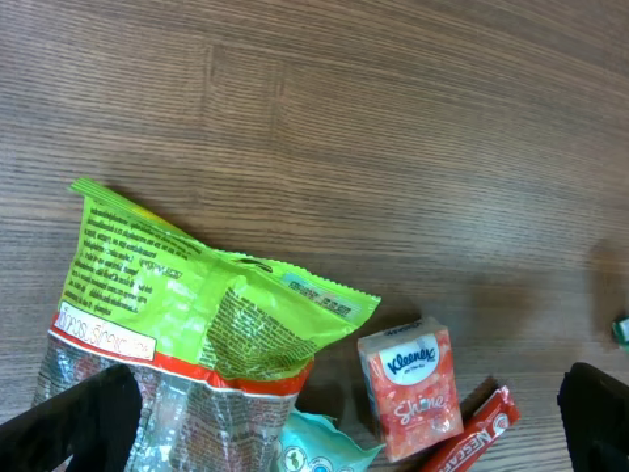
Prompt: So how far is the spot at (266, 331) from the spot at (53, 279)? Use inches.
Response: 4.1 in.

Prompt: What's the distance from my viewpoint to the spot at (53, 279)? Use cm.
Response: 21.1 cm.

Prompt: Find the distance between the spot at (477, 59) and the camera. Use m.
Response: 0.264 m.

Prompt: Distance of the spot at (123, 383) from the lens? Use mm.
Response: 94 mm.

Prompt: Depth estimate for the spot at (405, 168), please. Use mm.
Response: 258 mm.

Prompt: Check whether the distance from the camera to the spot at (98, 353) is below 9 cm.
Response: Nope.

